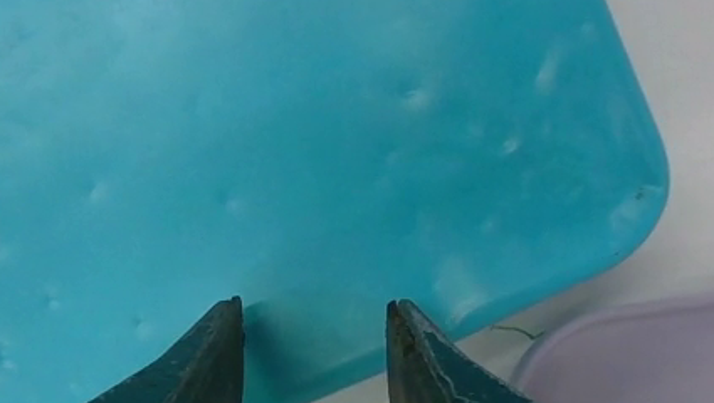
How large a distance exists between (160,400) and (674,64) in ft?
0.631

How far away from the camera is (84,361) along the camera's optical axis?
151mm

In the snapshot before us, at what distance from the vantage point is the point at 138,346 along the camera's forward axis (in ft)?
0.496

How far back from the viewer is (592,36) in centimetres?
15.7

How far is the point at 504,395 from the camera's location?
95 mm

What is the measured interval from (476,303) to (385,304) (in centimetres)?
1.9

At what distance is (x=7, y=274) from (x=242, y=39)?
70 millimetres

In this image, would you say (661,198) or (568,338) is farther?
(568,338)

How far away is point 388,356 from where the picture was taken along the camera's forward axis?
0.143 meters

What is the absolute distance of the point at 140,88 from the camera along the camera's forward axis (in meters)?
0.152

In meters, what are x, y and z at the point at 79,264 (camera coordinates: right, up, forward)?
(-0.059, -0.013, 0.151)

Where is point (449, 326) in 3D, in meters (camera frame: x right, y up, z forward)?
(0.019, -0.027, 0.155)

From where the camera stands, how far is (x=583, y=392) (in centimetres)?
21.8

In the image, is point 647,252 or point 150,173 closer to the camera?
point 150,173

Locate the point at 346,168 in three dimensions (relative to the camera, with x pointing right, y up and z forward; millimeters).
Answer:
(-2, 7, 154)

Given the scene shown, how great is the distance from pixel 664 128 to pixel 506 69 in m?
0.092

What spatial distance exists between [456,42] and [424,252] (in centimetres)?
4.5

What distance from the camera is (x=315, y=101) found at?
6.04 inches

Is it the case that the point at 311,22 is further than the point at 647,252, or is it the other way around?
the point at 647,252

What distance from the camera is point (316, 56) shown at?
0.153 meters
